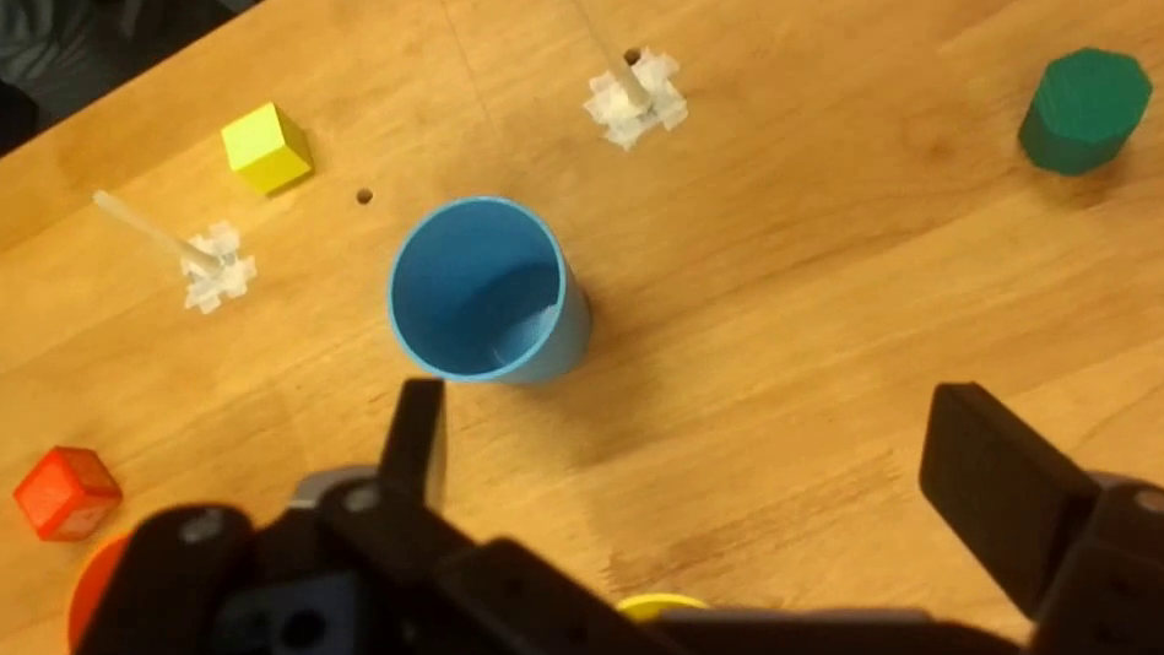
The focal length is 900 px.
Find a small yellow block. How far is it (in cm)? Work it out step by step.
Location: (268, 146)
Endpoints: (246, 114), (285, 184)
Size in the image = sqrt((285 - 246)^2 + (184 - 114)^2) = 80 px
Physical size ≈ 4.2 cm
Distance from the camera = focal length * physical size / size in the image = 900 * 4.2 / 80 = 47.2 cm
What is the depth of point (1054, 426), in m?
0.359
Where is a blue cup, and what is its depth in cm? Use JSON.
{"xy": [491, 318], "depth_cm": 44.1}
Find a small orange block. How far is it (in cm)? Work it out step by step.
Location: (65, 496)
Endpoints: (37, 464), (98, 525)
Size in the image = sqrt((98 - 37)^2 + (525 - 464)^2) = 86 px
Physical size ≈ 4.6 cm
Distance from the camera = focal length * physical size / size in the image = 900 * 4.6 / 86 = 48.1 cm
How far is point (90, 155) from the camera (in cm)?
56.1
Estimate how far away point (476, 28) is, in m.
0.489
